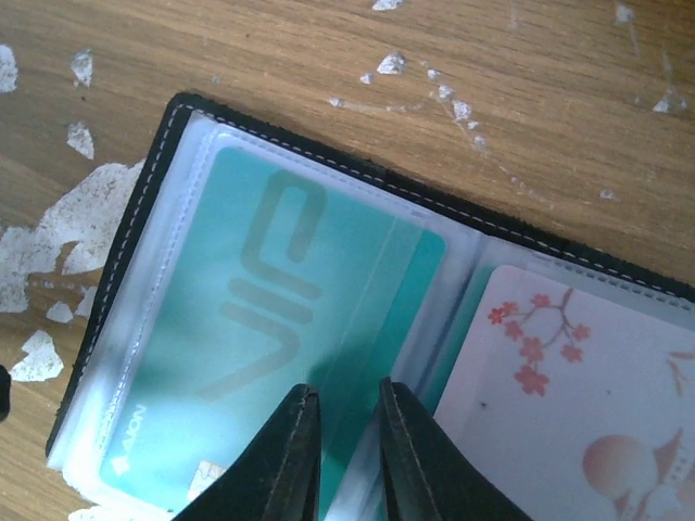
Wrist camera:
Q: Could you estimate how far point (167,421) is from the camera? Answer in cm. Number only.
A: 10
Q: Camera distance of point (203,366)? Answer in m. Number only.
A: 0.10
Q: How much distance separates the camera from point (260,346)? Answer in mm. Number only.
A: 95
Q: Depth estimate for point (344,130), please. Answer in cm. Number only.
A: 10
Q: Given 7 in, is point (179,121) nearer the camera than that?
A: Yes
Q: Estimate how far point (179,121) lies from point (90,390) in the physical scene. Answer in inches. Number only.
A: 3
